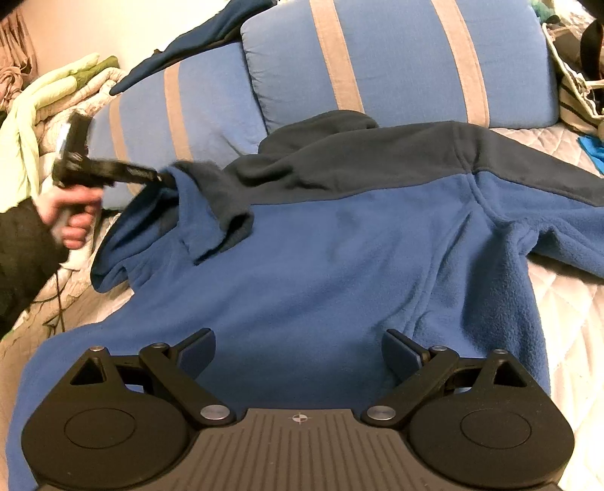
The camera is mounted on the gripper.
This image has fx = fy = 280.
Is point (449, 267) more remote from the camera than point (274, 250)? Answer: no
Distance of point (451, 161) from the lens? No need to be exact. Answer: 30 centimetres
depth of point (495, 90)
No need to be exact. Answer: 31 centimetres
